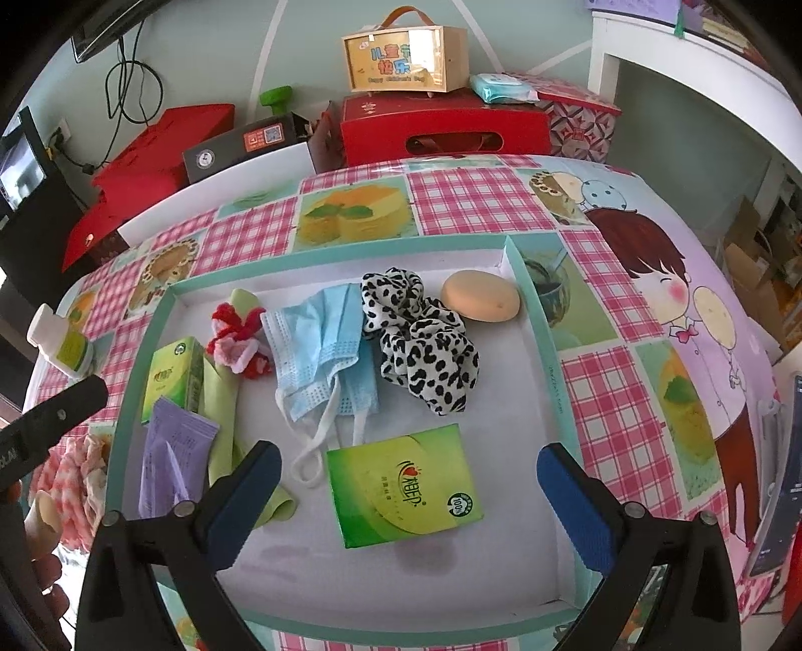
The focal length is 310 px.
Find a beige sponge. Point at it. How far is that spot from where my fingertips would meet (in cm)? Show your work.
Where the fingertips would meet: pixel (409, 437), depth ~ 12.9 cm
Beige sponge: pixel (481, 296), depth ~ 17.0 cm
Forward = object depth - fingertip depth = 17.0 - 12.9 = 4.1 cm
Right of the fingertips ~ 4.2 cm
Down from the fingertips ~ -6.9 cm
Straight-line distance = sqrt(forward**2 + right**2 + down**2) = sqrt(4.1**2 + 4.2**2 + (-6.9)**2) = 9.1 cm
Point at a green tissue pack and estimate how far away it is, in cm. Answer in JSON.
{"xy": [401, 486], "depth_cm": 12.1}
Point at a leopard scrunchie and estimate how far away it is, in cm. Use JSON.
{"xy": [421, 341], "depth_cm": 13.4}
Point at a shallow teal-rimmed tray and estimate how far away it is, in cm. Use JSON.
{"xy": [547, 351], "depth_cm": 15.2}
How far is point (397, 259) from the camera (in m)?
0.21
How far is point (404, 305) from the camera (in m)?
0.17
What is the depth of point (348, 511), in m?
0.12
